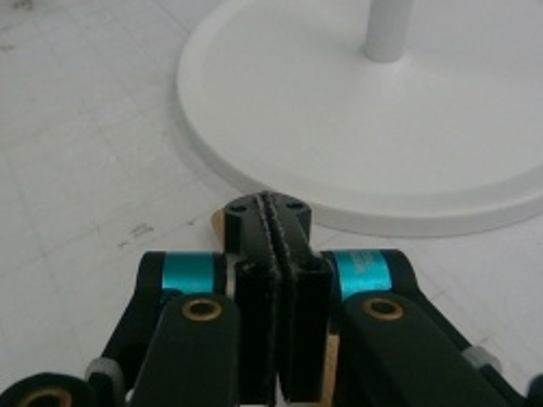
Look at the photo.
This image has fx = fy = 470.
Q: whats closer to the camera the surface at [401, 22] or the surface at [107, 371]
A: The surface at [107, 371]
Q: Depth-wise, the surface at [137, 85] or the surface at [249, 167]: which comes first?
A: The surface at [249, 167]
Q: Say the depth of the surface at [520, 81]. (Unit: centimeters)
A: 22.4 cm
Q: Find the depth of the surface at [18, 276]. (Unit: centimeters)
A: 17.9 cm
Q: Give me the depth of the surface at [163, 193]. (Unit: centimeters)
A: 20.4 cm
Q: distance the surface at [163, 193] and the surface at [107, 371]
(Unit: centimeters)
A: 14.6 cm
